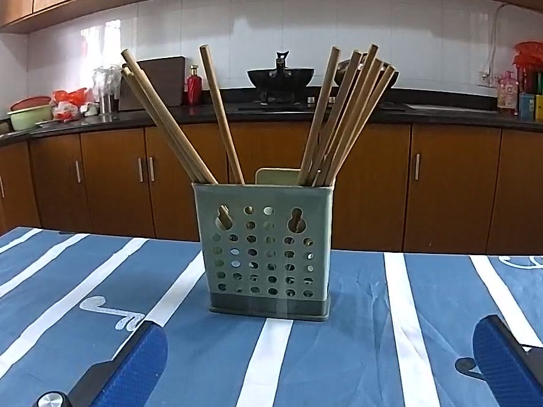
Query: What would you say the width of the pale green perforated utensil holder at (x=267, y=265) is? Reply in plain English.
Result: The pale green perforated utensil holder at (x=267, y=265) is approximately 5.0 in in width.
Query: camera to the chopstick at (x=307, y=171) distance pls
Reply in plain English.
Result: In this image, the depth of the chopstick at (x=307, y=171) is roughly 12.5 in.
